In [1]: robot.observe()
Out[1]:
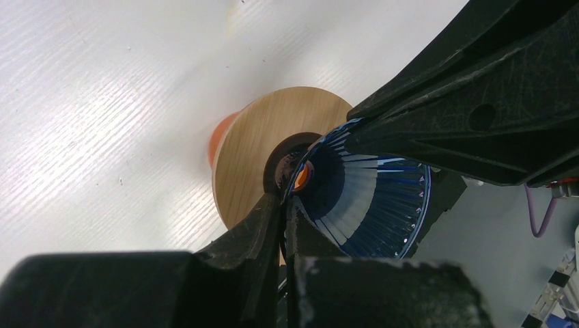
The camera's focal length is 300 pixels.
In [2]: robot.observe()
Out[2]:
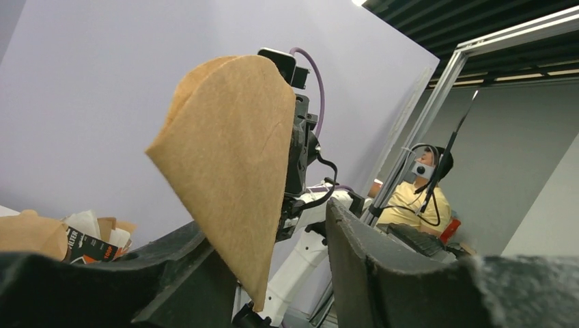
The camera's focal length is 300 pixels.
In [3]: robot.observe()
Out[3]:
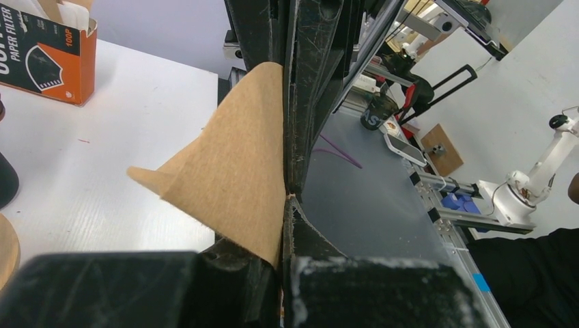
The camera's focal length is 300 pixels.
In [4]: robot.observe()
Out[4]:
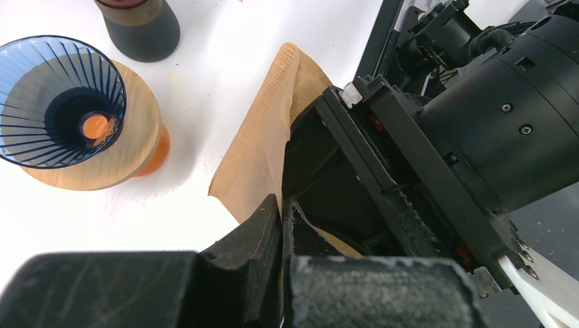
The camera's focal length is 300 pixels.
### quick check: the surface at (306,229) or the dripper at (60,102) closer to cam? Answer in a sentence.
The surface at (306,229) is closer.

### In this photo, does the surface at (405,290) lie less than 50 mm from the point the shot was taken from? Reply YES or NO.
YES

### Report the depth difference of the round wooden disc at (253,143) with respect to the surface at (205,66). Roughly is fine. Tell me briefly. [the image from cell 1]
Approximately -115 mm.

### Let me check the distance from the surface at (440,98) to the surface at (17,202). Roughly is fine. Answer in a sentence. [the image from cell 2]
That's roughly 1177 mm.

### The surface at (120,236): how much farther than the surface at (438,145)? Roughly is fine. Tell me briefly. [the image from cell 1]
Something like 162 mm.

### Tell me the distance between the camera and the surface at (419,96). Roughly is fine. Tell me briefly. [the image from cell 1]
118 mm, roughly.

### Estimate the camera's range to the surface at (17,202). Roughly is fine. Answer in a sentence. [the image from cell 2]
That's 773 mm.

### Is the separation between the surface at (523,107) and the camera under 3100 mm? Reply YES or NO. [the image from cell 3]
YES

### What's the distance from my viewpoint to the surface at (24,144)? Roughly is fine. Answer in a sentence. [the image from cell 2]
The surface at (24,144) sits about 751 mm away.

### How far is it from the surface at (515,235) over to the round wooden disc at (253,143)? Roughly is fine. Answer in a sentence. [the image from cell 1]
It's about 616 mm.

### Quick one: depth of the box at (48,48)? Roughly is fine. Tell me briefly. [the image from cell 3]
Around 437 mm.

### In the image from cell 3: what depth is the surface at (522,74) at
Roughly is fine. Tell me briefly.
Close to 2078 mm.

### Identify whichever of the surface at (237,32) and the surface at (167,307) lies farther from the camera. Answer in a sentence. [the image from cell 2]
The surface at (237,32) is further.

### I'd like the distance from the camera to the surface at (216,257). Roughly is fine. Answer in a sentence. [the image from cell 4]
I'd say 73 mm.

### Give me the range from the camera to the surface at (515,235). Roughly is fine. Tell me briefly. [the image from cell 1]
569 mm from the camera.

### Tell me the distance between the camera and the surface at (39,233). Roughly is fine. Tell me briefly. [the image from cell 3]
Depth: 362 mm.

